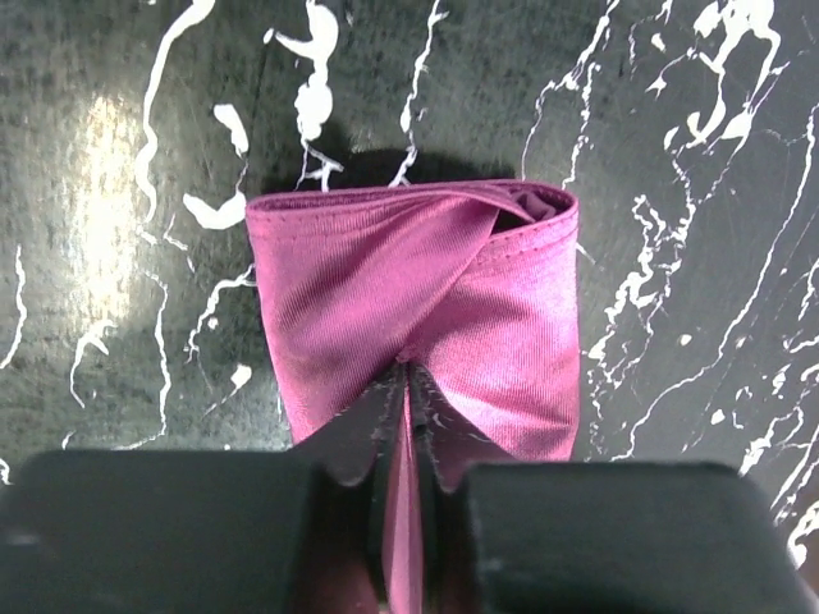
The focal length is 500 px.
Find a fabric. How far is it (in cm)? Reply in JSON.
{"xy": [448, 278], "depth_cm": 13.6}
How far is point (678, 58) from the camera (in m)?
0.138
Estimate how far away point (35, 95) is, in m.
0.105
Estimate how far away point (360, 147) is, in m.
0.126
